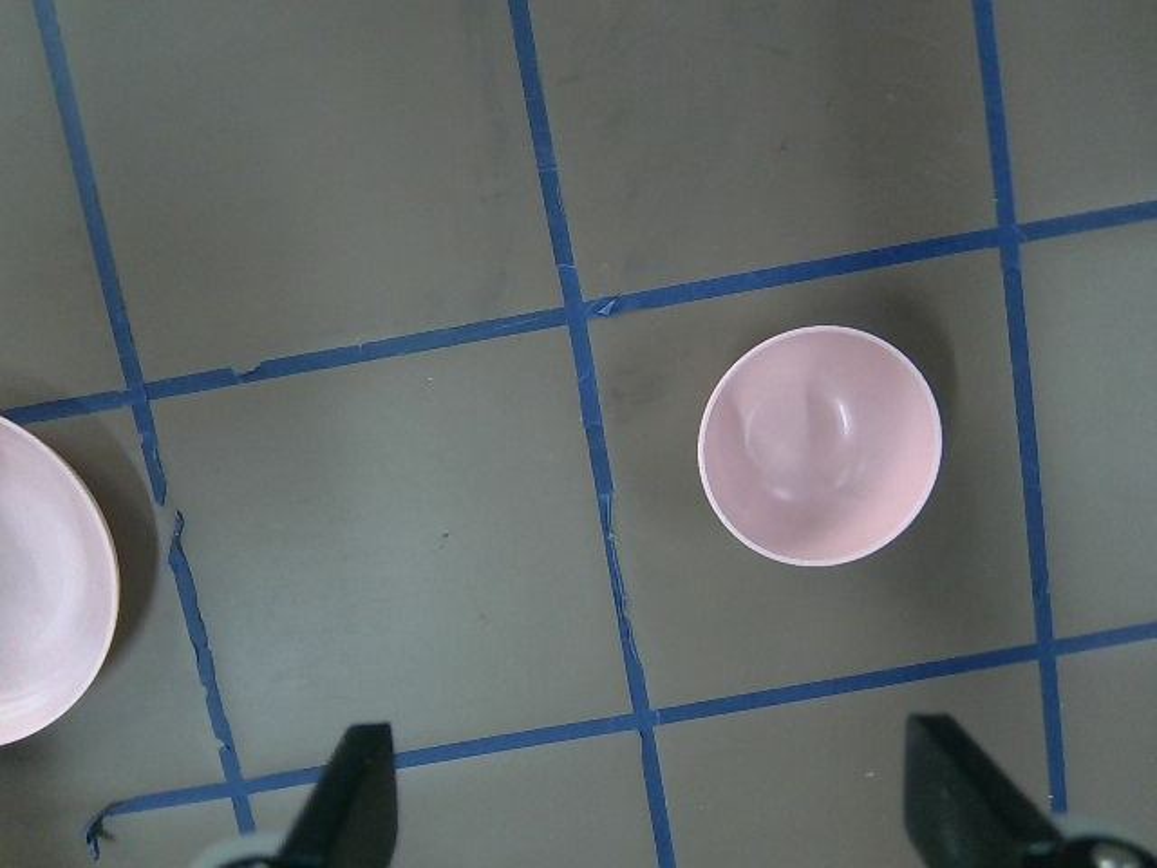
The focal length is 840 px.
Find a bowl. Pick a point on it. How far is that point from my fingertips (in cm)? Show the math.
Where the fingertips would meet: pixel (644, 739), depth ≈ 16.0 cm
Bowl: pixel (821, 442), depth ≈ 46.1 cm
Forward = object depth - fingertip depth = 46.1 - 16.0 = 30.1 cm
Right of the fingertips ≈ 12.0 cm
Down from the fingertips ≈ -5.5 cm
Total distance = sqrt(forward^2 + right^2 + down^2) = sqrt(30.1^2 + 12.0^2 + (-5.5)^2) = 32.9 cm
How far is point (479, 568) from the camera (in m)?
0.474
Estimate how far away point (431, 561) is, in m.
0.473
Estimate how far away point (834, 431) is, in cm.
45.9
